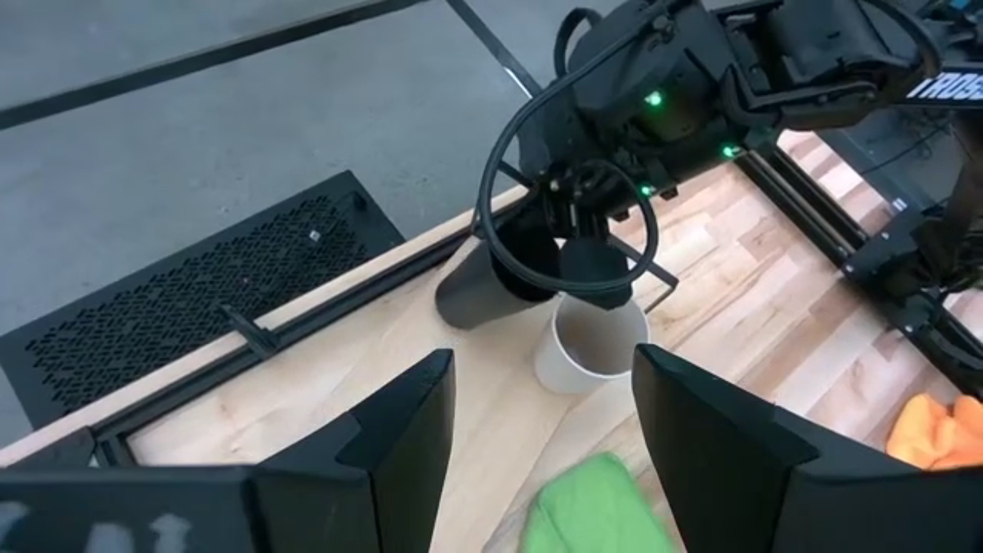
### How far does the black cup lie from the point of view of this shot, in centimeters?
43.2 centimeters.

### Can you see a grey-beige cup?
Yes.

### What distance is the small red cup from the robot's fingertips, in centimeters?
Not in view.

